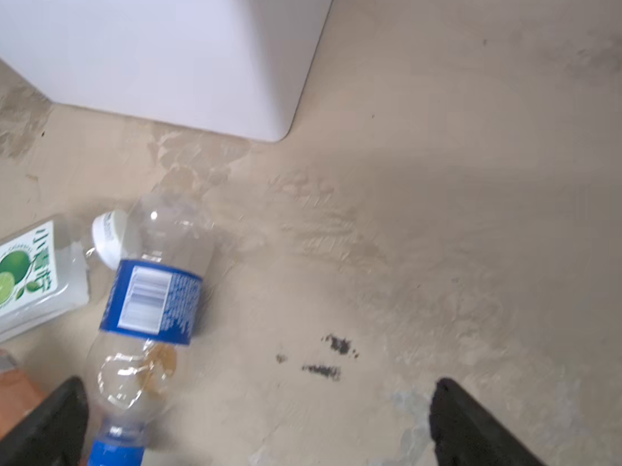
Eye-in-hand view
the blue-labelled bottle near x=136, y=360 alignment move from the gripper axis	6.8 cm to the left and 8.9 cm down
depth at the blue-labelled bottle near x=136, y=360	21.6 cm
